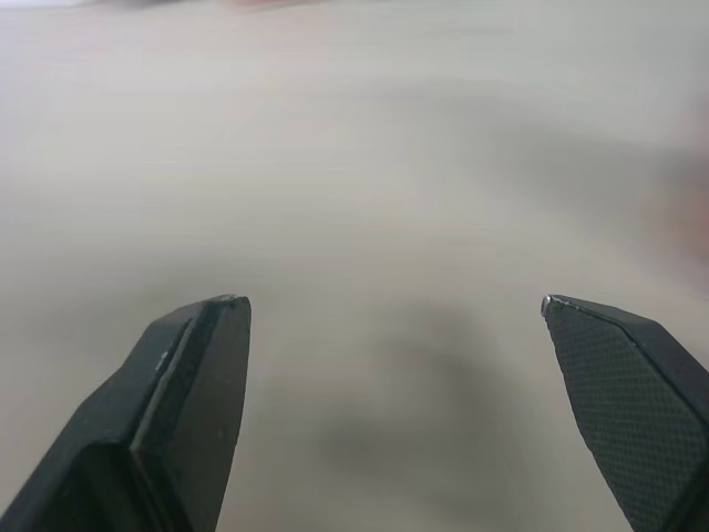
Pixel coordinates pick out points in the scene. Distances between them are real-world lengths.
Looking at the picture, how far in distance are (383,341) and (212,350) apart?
0.064 meters

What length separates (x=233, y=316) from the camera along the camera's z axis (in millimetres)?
84

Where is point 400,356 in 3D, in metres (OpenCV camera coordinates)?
(0.012, 0.025, 0.122)

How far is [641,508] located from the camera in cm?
6.8

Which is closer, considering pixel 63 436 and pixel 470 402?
pixel 63 436

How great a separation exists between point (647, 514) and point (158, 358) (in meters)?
0.080

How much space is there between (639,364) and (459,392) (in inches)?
1.96

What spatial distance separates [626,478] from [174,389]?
0.074 metres

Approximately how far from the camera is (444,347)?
0.404 ft

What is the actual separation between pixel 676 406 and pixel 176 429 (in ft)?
0.230

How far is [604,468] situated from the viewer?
78mm

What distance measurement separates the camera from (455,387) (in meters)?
0.112

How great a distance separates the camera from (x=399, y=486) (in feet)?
0.289

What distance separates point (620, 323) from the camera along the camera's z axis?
7.4 centimetres

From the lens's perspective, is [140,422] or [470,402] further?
[470,402]

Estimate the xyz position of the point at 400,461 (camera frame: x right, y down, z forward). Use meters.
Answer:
(0.010, 0.042, 0.094)

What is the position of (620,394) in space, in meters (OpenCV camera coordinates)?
(0.045, 0.021, 0.072)

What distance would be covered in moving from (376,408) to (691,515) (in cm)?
6.5

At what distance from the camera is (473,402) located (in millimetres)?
106

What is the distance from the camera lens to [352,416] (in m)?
0.107
